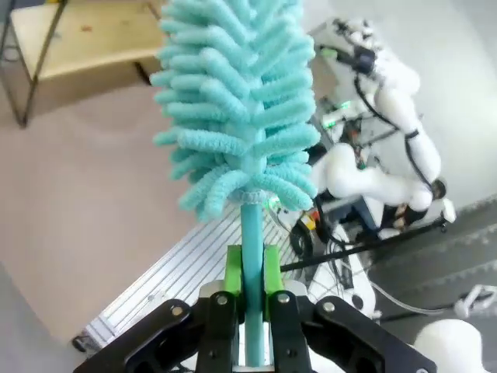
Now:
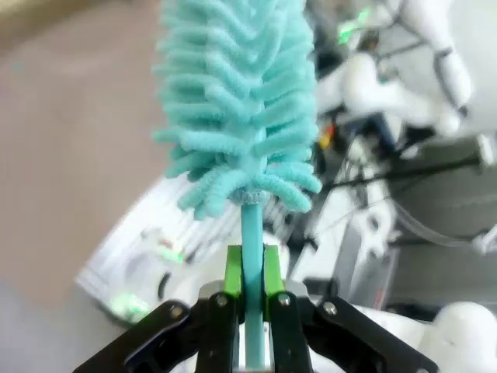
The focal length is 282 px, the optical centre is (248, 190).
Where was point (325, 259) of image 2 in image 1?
hidden
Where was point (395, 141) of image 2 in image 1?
[377, 226]
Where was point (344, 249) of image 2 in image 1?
hidden
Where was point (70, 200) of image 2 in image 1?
[95, 251]
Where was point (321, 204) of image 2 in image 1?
[309, 283]
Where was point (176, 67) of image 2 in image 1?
moved
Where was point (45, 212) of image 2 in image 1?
[72, 257]
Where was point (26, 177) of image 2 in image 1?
[58, 224]
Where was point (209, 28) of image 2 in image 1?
moved
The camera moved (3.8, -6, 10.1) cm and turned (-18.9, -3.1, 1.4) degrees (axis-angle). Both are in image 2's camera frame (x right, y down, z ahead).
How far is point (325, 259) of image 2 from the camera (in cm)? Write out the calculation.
In image 1: hidden, so can't triangulate
Estimated depth ~ 98.5 cm
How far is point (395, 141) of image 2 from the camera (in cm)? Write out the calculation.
In image 1: (377, 226)
Lens distortion: too large to triangulate
Estimated depth ~ 202.2 cm
